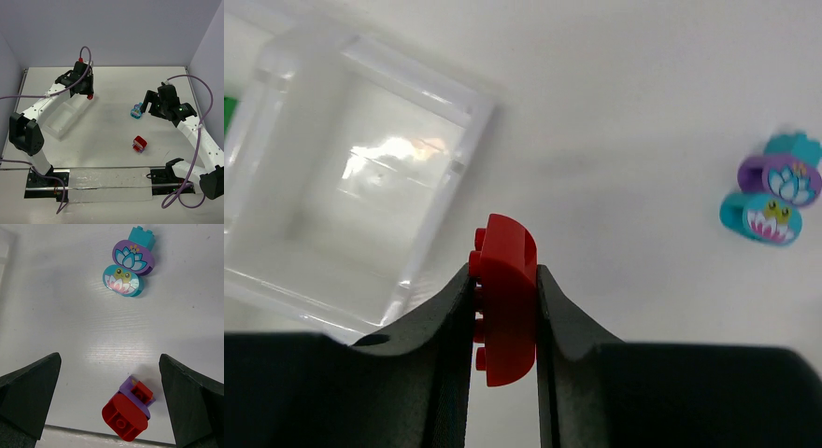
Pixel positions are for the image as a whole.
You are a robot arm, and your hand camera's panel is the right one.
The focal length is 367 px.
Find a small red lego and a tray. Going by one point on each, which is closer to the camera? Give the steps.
Small red lego: at (504, 299), depth ≈ 12.4 cm
Tray: at (364, 205), depth ≈ 29.9 cm
Compare the depths: 12.4 < 29.9
Closer to the camera: small red lego
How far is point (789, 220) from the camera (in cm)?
32.3
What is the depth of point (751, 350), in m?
0.033
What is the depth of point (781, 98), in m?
0.336
